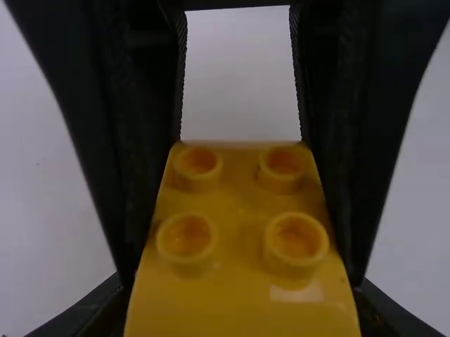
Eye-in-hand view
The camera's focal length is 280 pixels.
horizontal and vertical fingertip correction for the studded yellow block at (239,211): 0.1cm to the right, then 4.4cm up
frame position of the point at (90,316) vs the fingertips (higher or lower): lower
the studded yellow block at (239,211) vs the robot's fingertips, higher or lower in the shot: higher
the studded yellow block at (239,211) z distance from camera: 5.0cm
